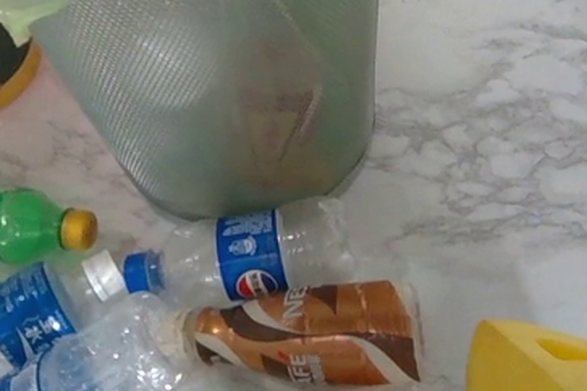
Prompt: With a left-right mirroring error, which side of the gripper would the green bottle @ (13,225) show up on in the camera image, right or left?
Response: Right

Prompt: If the aim is to nudge the green bottle @ (13,225) so it ends up nearer the blue-capped bottle @ (225,260), should the gripper contact the green bottle @ (13,225) on its left or right side from the camera's perspective?
Response: Left

